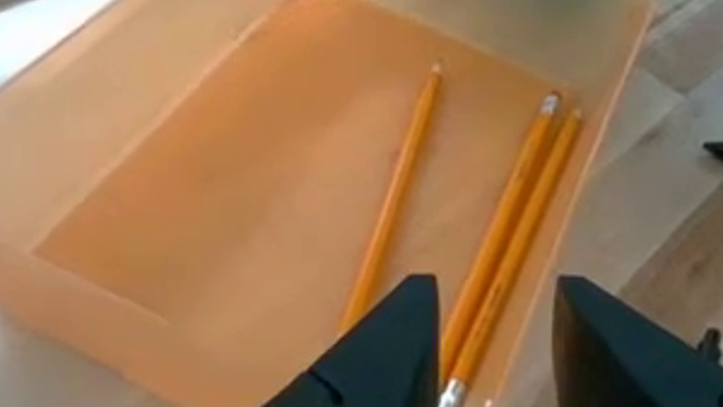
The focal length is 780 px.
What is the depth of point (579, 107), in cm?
39.1
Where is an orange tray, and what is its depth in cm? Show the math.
Position in the image: (95, 54)
Edges: (51, 52), (557, 252)
Apparent span = sqrt((557 - 51)^2 + (252 - 52)^2) = 544 px
Real span ≈ 20.6 cm
Distance from the camera = focal length * real span / apparent span = 780 * 20.6 / 544 = 29.5 cm
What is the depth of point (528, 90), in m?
0.40
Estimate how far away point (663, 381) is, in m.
0.07
